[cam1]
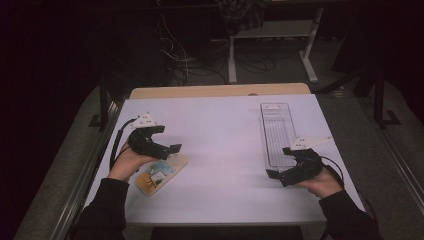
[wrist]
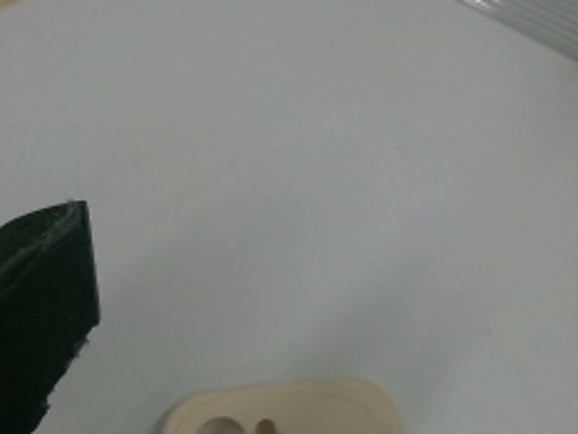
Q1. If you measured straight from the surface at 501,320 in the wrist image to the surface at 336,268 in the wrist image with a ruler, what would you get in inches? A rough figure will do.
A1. 3 inches.

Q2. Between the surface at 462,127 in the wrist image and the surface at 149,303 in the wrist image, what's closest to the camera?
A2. The surface at 149,303 in the wrist image.

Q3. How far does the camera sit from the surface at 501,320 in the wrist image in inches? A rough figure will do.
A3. 9 inches.

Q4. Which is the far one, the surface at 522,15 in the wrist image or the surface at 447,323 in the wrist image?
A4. The surface at 522,15 in the wrist image.

